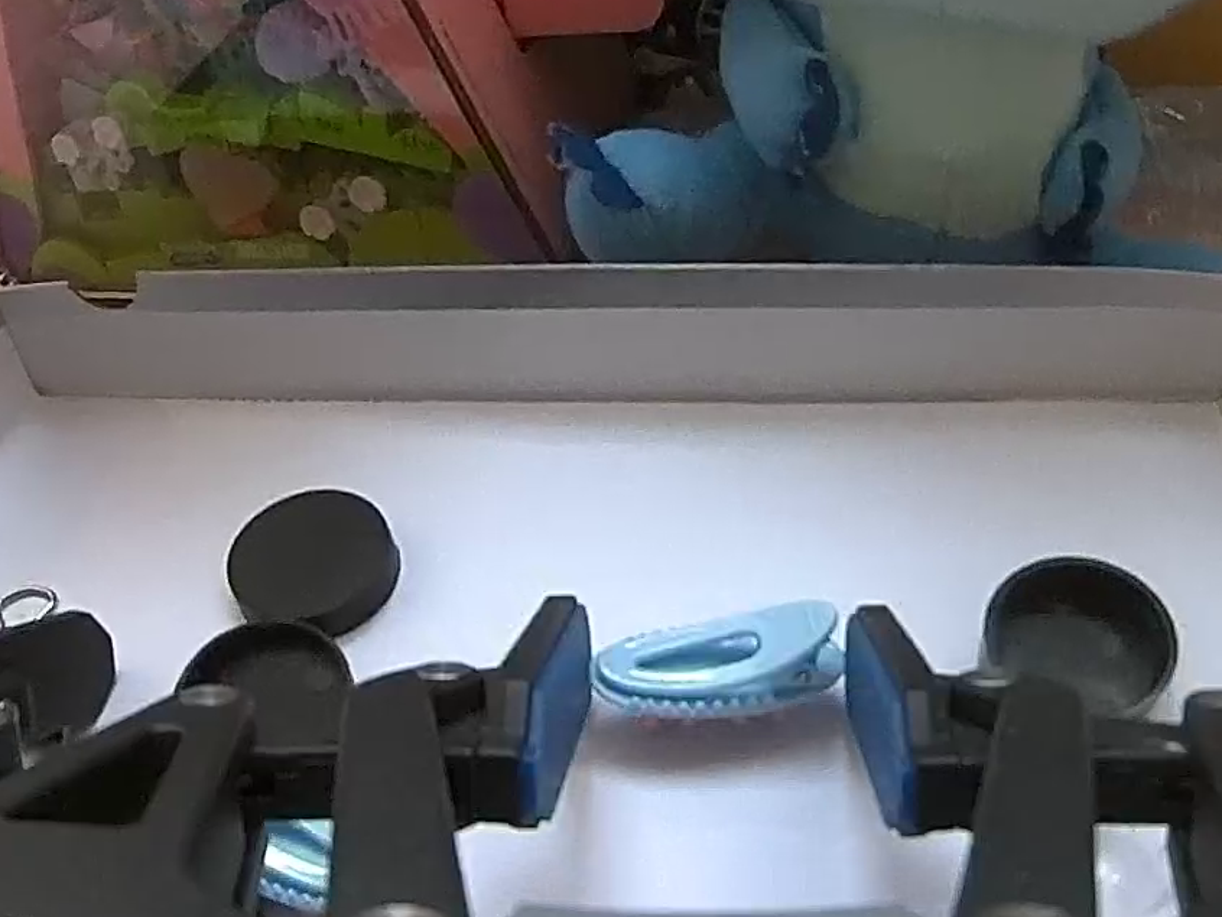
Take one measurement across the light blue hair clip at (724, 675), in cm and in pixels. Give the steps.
Actual span: about 1.4 cm
Edge pixels: (712, 620), (733, 713)
Span in the image = sqrt((733 - 712)^2 + (713 - 620)^2) = 95 px
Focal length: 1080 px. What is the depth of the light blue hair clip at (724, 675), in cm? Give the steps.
Depth = focal length * actual span / span in the image = 1080 * 1.4 / 95 = 15.9 cm
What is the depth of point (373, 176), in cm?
25.2
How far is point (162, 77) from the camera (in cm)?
24.7
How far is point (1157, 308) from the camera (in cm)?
21.1
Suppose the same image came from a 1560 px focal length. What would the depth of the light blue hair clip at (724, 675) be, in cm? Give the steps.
Depth = focal length * actual span / span in the image = 1560 * 1.4 / 95 = 23.0 cm
